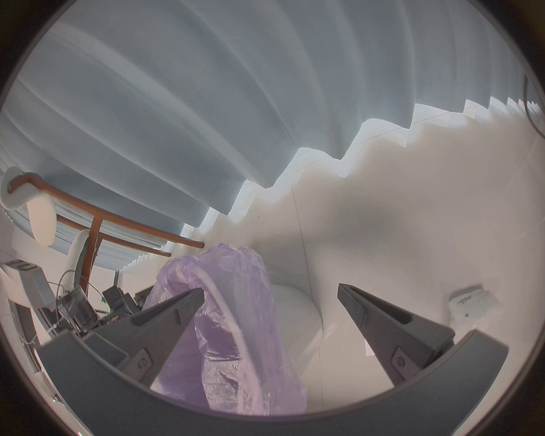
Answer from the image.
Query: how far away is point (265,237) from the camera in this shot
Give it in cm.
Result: Point (265,237) sits about 39.9 cm away.
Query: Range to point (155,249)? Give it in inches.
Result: Point (155,249) sits about 24.9 in away.
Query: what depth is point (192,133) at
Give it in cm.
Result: I'd say 31.5 cm.
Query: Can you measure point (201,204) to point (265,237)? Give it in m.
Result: About 0.319 m.
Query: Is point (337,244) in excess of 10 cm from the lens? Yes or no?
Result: yes
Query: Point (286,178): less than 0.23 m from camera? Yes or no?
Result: no
